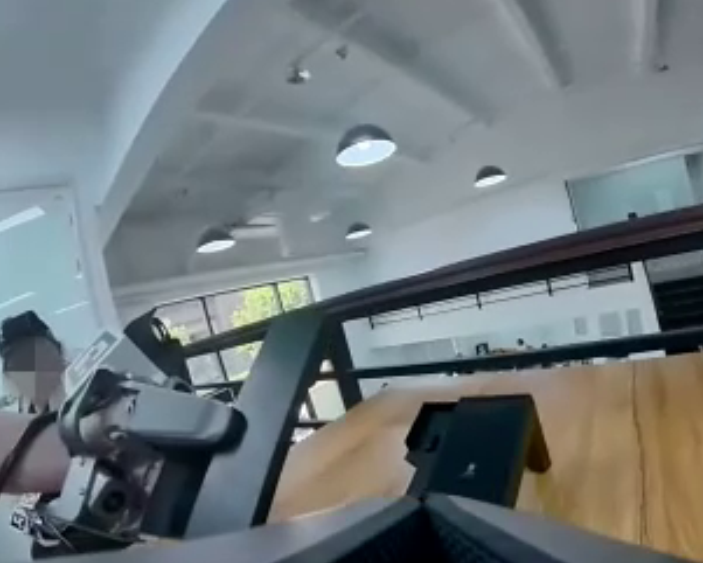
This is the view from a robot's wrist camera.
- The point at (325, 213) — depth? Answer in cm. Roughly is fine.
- Around 644 cm.
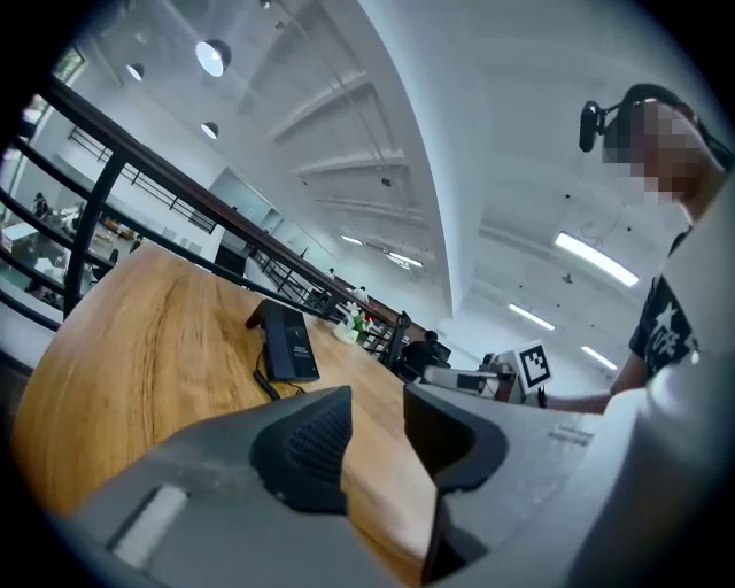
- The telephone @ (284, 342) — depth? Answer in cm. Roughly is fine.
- Around 33 cm.
